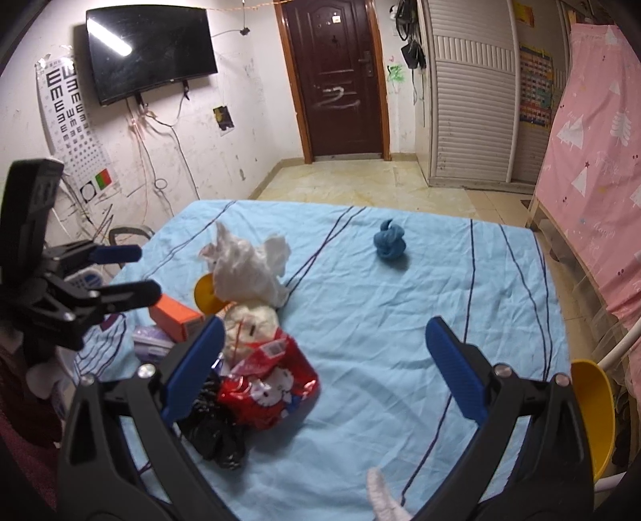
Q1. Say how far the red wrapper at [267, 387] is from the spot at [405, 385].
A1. around 0.095 m

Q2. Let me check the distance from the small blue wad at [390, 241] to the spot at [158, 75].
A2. around 1.390 m

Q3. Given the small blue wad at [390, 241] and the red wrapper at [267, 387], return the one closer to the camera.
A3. the red wrapper

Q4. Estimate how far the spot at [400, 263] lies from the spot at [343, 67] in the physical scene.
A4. around 2.384 m

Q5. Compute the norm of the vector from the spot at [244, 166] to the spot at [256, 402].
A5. around 2.037 m

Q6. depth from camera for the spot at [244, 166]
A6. around 1.886 m

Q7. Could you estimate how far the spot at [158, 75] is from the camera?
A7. around 0.788 m

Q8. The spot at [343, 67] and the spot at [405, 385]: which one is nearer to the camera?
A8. the spot at [405, 385]

